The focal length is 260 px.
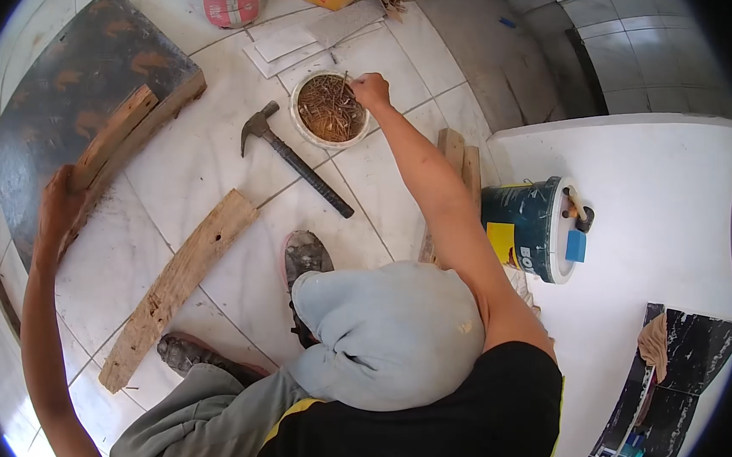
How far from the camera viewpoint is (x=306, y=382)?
0.345 m

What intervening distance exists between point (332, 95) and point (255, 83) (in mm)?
181

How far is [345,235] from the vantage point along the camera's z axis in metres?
0.611

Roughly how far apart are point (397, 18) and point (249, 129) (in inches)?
22.61

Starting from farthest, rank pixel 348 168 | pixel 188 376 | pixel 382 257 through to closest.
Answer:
pixel 382 257 > pixel 348 168 > pixel 188 376

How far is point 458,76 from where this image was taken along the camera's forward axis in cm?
76.5

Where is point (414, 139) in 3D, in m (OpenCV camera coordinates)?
(0.078, -0.142, 0.399)

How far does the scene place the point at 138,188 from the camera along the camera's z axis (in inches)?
15.12

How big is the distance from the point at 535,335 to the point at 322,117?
0.559 meters

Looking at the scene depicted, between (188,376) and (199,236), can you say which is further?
(199,236)

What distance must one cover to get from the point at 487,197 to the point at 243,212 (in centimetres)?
67.2

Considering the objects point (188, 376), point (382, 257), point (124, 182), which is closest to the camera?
point (188, 376)

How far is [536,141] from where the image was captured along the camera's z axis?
0.680 m

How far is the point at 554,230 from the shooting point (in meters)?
0.520

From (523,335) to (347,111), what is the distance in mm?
568

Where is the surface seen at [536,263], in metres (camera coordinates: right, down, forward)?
(0.454, 0.089, 0.590)

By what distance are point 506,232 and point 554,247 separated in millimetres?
157

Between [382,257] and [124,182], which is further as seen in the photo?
[382,257]

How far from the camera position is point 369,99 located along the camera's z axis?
1.515ft

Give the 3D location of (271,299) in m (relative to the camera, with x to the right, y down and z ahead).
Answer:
(-0.205, 0.155, 0.533)

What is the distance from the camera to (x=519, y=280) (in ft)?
3.393

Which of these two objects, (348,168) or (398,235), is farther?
(398,235)

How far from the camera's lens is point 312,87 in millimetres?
530
